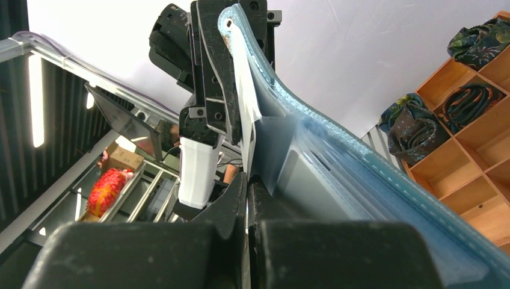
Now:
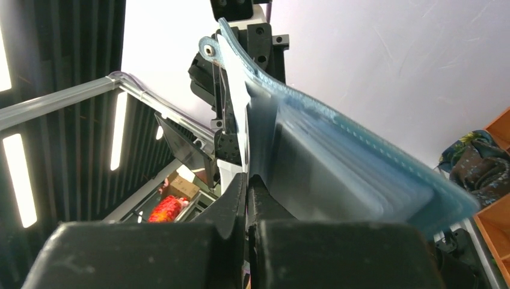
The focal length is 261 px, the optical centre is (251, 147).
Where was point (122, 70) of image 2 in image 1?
[32, 30]
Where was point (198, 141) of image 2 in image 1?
[141, 113]
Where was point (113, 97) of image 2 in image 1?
[23, 63]
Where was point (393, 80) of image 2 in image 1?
[339, 44]
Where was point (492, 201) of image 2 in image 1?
[422, 158]
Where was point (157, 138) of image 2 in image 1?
[87, 107]
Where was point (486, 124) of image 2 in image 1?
[417, 87]
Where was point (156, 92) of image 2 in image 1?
[82, 58]
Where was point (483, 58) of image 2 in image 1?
[416, 24]
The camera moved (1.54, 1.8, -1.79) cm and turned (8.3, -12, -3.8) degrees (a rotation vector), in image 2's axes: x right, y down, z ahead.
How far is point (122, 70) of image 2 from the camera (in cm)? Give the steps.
Match in image 1: (32, 30)
Lens distortion: small
Corrected for the turn = (32, 30) rotated by (-8.3, 12, 3.8) degrees = (125, 75)
Disparity in y = 75 - 70 = 5 px, too small to triangulate
Estimated depth ≈ 83.5 cm
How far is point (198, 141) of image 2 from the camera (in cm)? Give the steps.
Match in image 1: (141, 113)
Lens distortion: small
Corrected for the turn = (141, 113) rotated by (-8.3, 12, 3.8) degrees = (203, 147)
Disparity in y = 147 - 141 = 6 px, too small to triangulate
Estimated depth ≈ 82.0 cm
